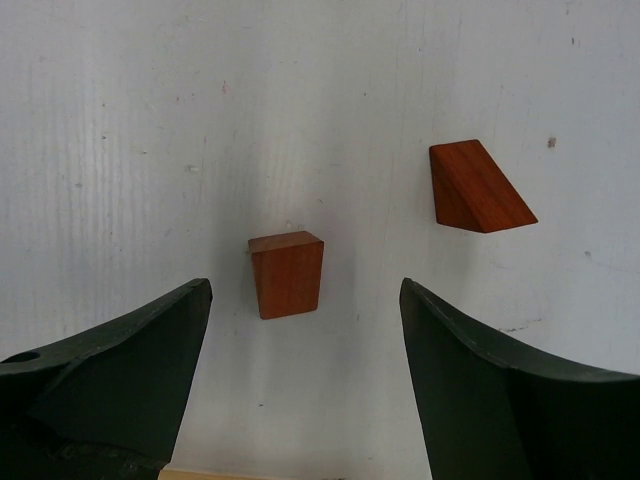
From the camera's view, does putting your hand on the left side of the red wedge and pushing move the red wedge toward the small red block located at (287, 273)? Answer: no
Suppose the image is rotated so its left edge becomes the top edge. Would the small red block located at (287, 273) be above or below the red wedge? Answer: above
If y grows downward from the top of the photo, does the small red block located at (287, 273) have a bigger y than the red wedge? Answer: yes
